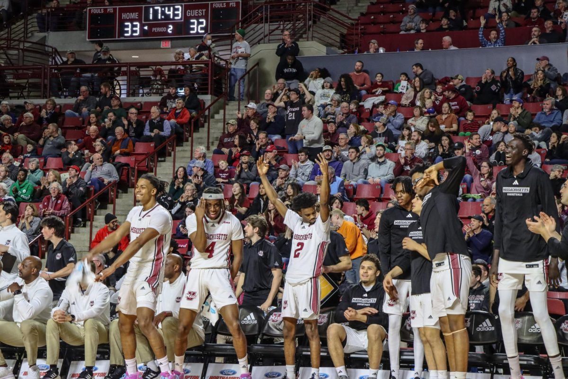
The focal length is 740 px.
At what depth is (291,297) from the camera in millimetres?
7840

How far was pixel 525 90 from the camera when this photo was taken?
15.8 m

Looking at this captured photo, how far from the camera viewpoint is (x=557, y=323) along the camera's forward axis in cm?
777

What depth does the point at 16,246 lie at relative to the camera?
9523mm

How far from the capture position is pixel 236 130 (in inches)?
630

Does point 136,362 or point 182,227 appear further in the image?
point 182,227

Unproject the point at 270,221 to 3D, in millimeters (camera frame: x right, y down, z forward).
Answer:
(-225, 507, 11953)

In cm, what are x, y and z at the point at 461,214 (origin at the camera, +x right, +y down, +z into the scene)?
(282, 39, 1180)

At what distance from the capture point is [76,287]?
342 inches

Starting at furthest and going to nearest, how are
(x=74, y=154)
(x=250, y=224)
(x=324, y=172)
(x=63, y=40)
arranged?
(x=63, y=40)
(x=74, y=154)
(x=250, y=224)
(x=324, y=172)

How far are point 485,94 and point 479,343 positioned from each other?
9.16 m

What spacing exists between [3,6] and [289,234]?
57.0ft

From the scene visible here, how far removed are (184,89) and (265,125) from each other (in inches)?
113

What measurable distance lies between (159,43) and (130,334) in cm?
1573

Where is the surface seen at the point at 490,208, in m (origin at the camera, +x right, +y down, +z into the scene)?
(3.00, 0.27, 10.80)

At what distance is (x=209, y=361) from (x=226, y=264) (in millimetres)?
1334

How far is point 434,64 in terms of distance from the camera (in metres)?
17.5

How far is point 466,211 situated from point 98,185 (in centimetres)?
721

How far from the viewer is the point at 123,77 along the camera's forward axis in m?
24.5

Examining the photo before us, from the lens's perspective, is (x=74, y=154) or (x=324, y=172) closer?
(x=324, y=172)

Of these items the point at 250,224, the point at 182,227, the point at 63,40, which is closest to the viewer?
the point at 250,224

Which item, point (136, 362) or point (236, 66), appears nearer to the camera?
point (136, 362)

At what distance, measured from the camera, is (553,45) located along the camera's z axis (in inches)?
653
